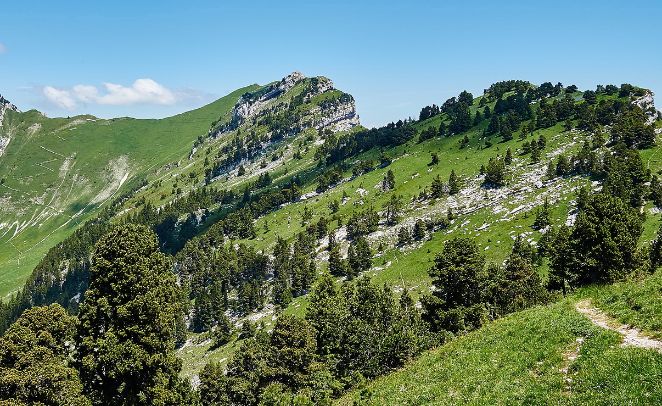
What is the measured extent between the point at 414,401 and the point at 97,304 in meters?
23.7

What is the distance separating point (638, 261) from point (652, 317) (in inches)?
1806

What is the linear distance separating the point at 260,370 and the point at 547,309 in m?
43.7

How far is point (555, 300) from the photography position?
103 ft

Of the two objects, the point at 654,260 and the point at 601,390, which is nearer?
the point at 601,390

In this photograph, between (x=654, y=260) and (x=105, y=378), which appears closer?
(x=105, y=378)

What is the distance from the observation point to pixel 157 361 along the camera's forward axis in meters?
31.4

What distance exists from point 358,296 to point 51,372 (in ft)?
157

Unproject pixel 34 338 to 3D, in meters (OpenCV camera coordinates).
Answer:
(-20.79, 9.48, 27.65)

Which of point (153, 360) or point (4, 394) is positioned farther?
point (153, 360)

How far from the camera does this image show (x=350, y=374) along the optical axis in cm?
4484

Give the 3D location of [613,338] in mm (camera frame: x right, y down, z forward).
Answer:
(10280, 5023, 17487)

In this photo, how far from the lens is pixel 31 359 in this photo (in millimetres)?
25902

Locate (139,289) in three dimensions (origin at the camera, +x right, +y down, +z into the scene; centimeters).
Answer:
(-1483, 669, 3133)

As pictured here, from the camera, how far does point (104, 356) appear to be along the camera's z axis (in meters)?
29.9

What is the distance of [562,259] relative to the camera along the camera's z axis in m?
63.0

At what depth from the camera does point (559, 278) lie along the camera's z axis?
71.2 meters

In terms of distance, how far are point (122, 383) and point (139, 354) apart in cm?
367

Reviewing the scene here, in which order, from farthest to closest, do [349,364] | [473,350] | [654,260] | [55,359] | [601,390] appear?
[654,260], [349,364], [55,359], [473,350], [601,390]

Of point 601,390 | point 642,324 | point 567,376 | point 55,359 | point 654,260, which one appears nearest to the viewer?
point 601,390

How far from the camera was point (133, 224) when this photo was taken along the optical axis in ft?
113

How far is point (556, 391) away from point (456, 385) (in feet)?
18.9

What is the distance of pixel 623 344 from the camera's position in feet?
55.2
